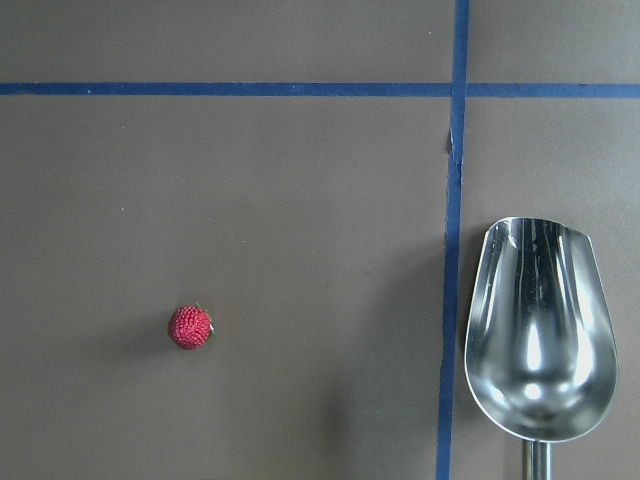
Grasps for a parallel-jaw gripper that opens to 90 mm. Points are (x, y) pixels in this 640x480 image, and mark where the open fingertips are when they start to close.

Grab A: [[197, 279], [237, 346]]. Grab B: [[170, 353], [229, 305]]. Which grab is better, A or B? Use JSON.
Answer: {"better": "B", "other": "slips"}

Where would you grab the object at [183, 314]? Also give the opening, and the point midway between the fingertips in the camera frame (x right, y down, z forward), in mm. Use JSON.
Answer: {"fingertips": [[177, 294], [211, 355]], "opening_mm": 54, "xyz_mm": [-97, 66, 355]}

